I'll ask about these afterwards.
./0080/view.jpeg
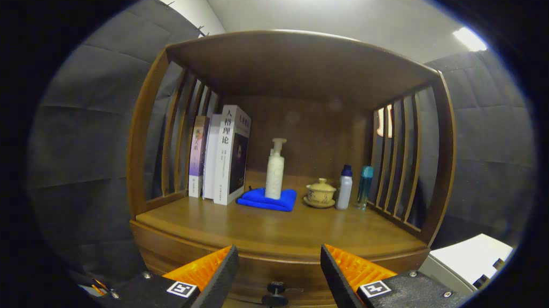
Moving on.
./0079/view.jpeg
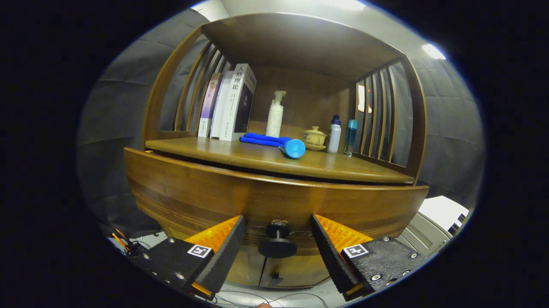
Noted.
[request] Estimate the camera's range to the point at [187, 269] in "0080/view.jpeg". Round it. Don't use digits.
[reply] eight centimetres
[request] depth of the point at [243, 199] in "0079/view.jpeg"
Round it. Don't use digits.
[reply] fourteen centimetres
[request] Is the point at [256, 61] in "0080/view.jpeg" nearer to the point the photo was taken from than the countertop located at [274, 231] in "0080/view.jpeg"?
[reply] no
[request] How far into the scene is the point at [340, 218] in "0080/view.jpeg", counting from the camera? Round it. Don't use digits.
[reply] thirty-five centimetres
